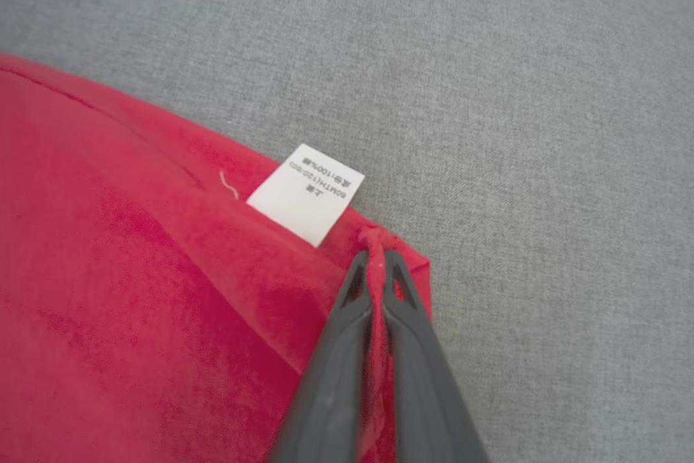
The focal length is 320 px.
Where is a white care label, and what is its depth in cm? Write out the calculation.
Pixel: (304, 194)
Edges: (275, 170), (342, 212)
Apparent size = √((342 - 275)² + (212 - 170)²) = 79 px
True size ≈ 2.7 cm
Distance from the camera = focal length × true size / apparent size = 320 × 2.7 / 79 = 10.9 cm
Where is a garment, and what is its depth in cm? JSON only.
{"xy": [152, 297], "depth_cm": 9.5}
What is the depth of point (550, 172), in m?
0.136
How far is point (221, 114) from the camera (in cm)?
11.6
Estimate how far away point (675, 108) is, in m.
0.166
